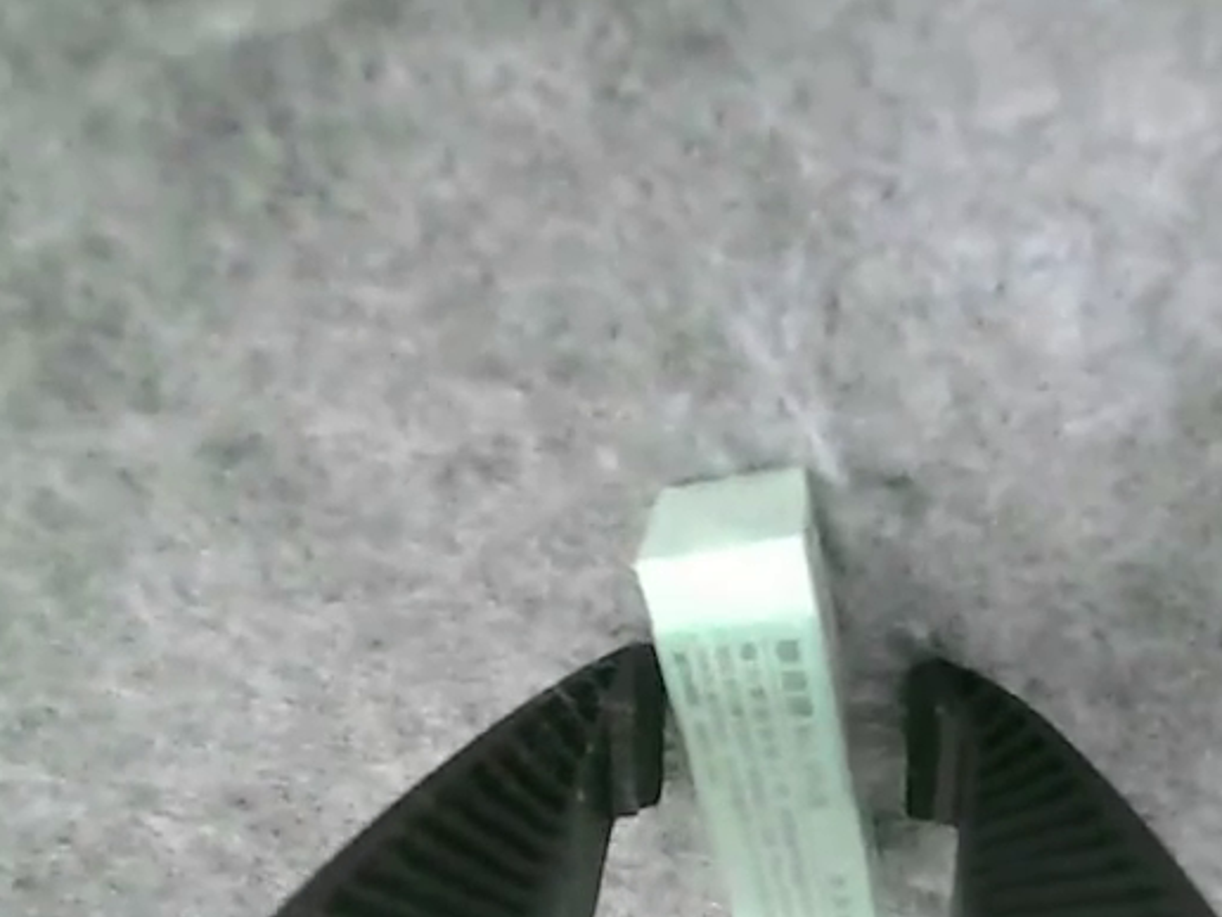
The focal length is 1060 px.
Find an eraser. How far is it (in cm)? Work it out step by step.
Location: (744, 624)
Opposite edges: (690, 759), (843, 728)
Span in the image = √((843 − 690)² + (759 − 728)²) = 156 px
Actual span ≈ 1.8 cm
Distance = focal length × actual span ÷ span in the image = 1060 × 1.8 ÷ 156 = 12.2 cm
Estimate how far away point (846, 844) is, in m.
0.133
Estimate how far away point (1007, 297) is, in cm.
11.6
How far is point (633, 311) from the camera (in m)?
0.118
